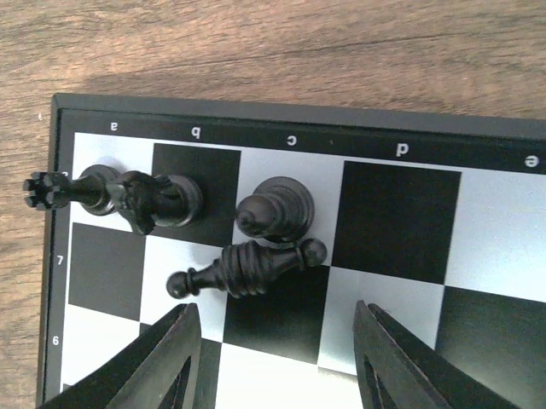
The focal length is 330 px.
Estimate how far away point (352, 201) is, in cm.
9.7
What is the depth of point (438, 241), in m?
0.092
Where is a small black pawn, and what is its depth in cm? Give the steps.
Location: (247, 266)
Opposite edges: (167, 282), (326, 255)
Apparent size = √((326 - 167)² + (282 - 255)²) = 161 px
Actual size ≈ 4.7 cm
Distance from the camera = focal length · actual size / apparent size = 330 · 4.7 / 161 = 9.6 cm
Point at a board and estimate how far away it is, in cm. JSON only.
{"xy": [429, 221], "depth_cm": 9.2}
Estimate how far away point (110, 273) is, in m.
0.119
